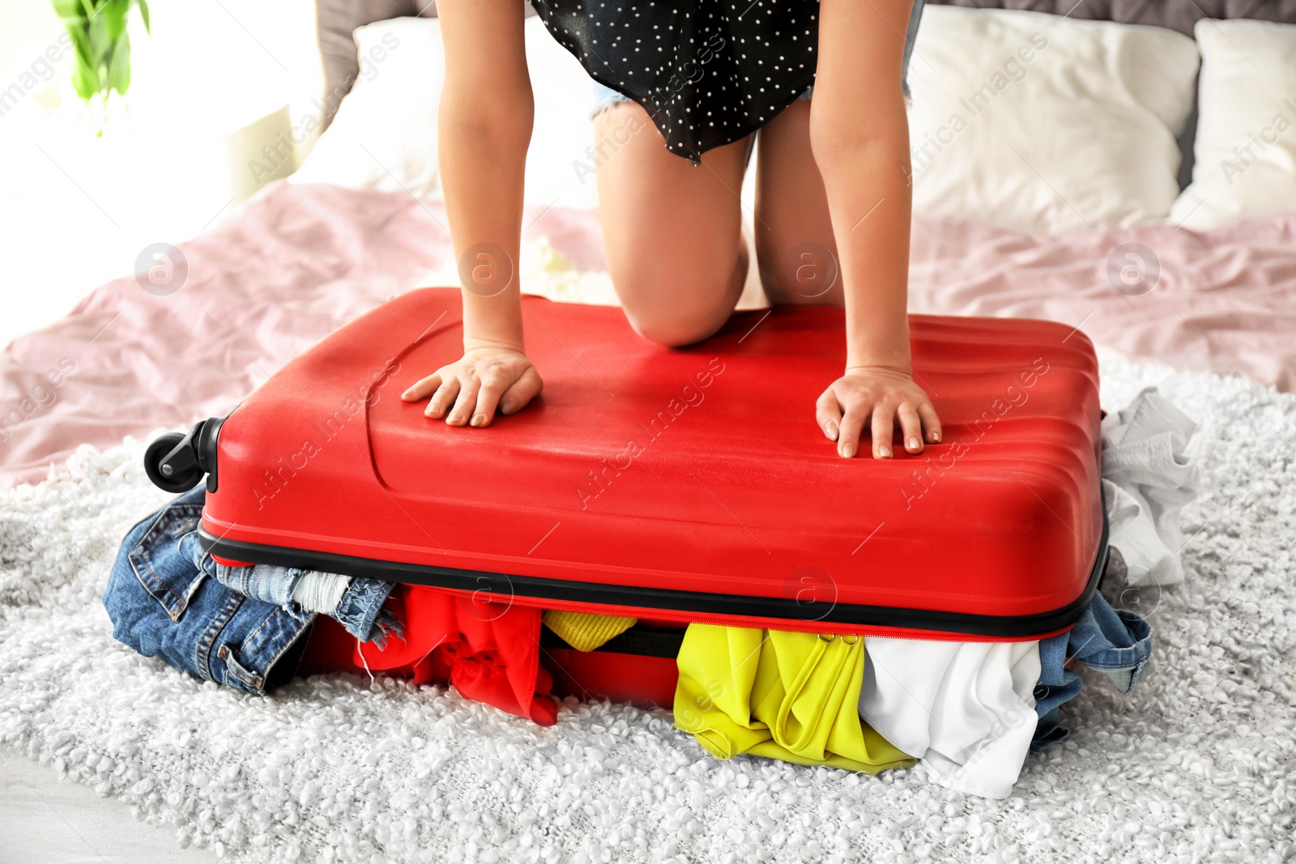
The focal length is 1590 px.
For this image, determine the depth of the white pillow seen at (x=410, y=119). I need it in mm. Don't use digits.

two thousand one hundred three millimetres

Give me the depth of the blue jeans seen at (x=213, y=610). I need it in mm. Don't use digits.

one thousand one hundred seventy-eight millimetres

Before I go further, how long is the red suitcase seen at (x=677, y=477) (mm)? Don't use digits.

six hundred fifty-nine millimetres

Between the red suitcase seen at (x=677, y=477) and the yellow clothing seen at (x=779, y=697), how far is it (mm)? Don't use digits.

one hundred seventy-one millimetres

